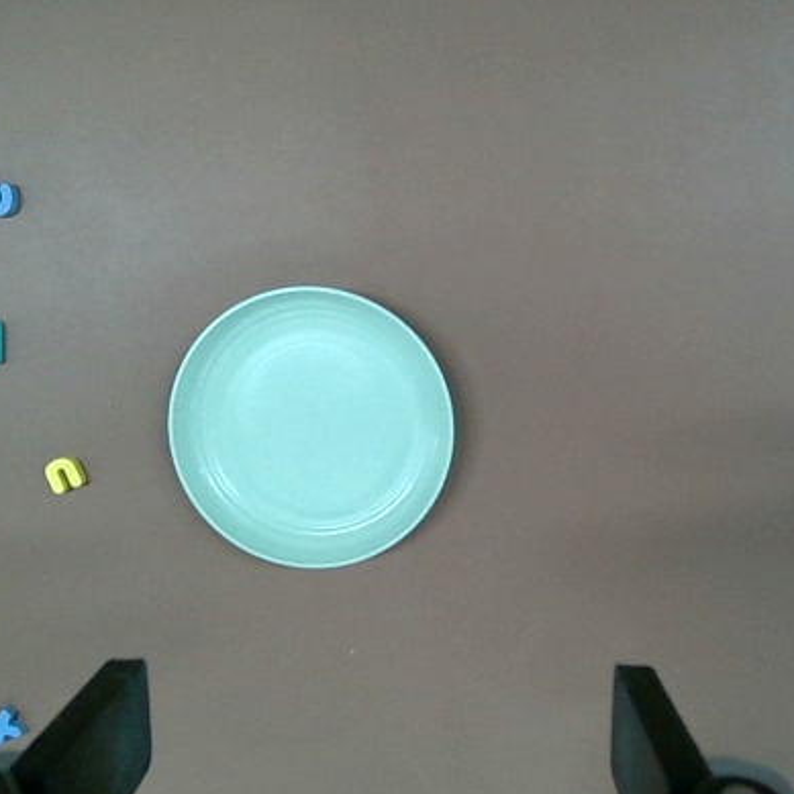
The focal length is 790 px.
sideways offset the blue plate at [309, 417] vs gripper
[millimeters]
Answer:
Just about 79 mm left.
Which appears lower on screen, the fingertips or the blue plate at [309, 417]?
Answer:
In the 2D image, the fingertips appear lower than the blue plate at [309, 417].
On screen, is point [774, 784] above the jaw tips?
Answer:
No.
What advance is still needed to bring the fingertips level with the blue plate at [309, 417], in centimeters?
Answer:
40.6 cm.
